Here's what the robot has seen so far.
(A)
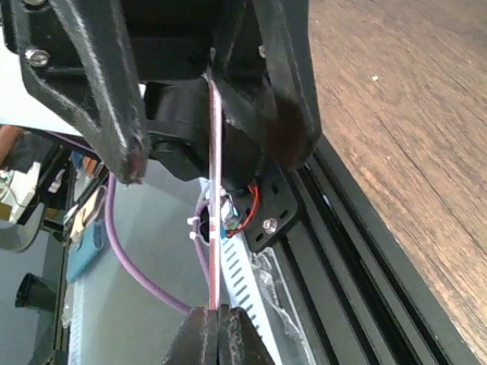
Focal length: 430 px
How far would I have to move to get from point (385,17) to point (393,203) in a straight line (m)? Approx. 0.196 m
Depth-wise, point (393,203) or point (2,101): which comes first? Point (393,203)
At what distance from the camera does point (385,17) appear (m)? Approx. 0.418 m
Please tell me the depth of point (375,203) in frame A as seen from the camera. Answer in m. Approx. 0.347 m
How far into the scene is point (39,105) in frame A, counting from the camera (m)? Approx. 0.396 m
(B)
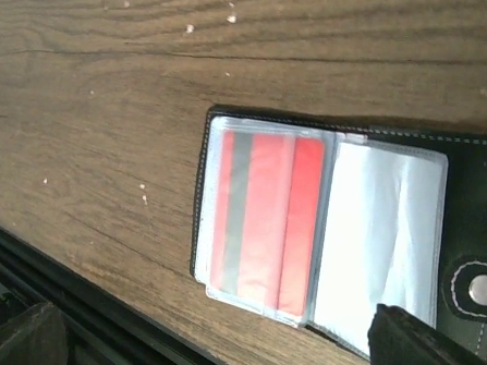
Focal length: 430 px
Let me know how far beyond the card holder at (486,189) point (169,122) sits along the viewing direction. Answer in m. Approx. 0.108 m
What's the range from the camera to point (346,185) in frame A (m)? Approx. 0.377 m
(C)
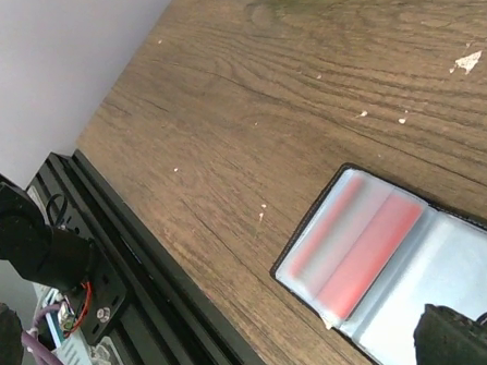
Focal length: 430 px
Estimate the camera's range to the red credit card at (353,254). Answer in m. Approx. 0.279 m
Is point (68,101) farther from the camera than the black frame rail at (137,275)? Yes
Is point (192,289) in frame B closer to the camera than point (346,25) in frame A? Yes
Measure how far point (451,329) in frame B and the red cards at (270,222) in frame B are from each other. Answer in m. Approx. 0.088 m
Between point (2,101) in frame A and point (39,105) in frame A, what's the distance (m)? Approx. 0.036 m
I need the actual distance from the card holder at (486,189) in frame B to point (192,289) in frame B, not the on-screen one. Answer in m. Approx. 0.175 m
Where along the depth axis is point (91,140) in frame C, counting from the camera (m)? Approx. 0.634 m
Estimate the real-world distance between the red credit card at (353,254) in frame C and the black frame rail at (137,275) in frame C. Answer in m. Approx. 0.239 m
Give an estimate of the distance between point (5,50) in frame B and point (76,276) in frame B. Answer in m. Approx. 0.246 m
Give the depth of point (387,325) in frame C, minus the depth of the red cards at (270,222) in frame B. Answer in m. 0.044 m
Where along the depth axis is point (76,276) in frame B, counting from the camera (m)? Approx. 0.356 m
